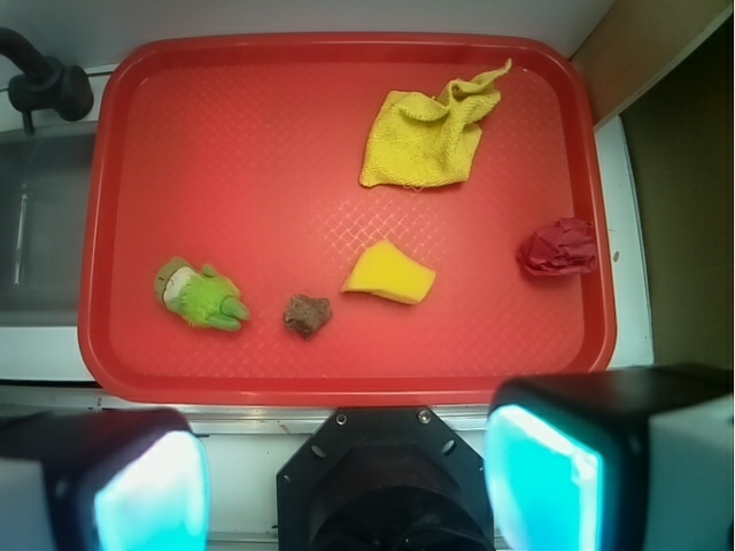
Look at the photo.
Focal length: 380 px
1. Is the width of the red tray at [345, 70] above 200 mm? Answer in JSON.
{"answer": true}
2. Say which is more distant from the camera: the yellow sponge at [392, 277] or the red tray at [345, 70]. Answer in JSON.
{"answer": "red tray"}
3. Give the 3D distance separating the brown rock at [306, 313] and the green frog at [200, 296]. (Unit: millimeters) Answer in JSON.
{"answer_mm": 74}
